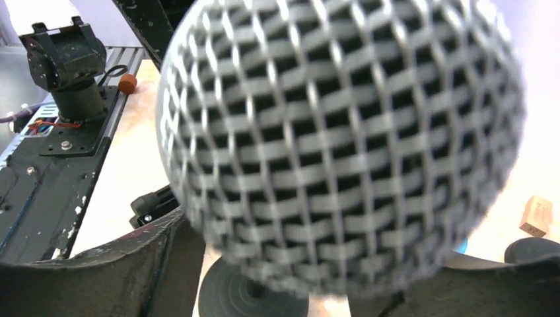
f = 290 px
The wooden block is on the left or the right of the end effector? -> Right.
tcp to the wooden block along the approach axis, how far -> Approx. 4.6 in.
